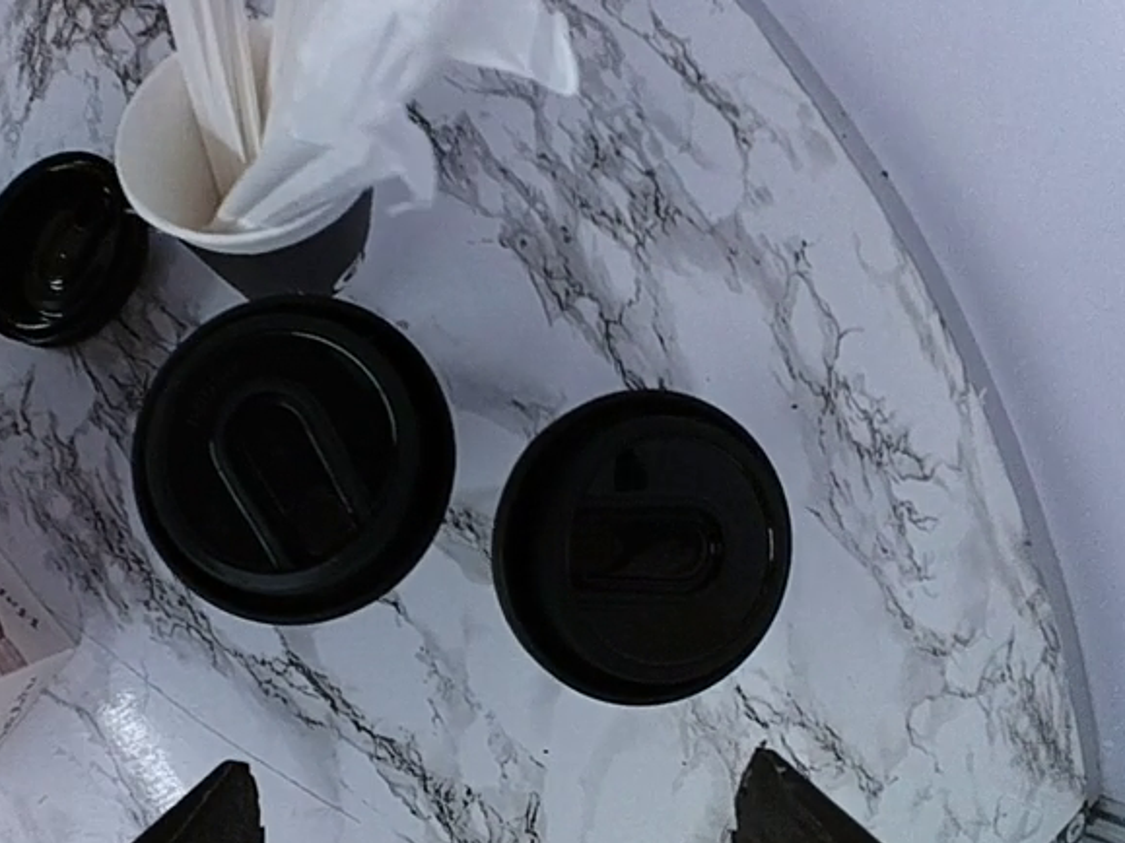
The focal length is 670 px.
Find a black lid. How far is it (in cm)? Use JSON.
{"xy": [640, 542], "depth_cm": 16.8}
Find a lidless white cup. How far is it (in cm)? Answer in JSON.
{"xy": [307, 253], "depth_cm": 20.9}
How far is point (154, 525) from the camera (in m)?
0.16
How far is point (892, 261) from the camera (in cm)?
32.9
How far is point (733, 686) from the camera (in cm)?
29.4
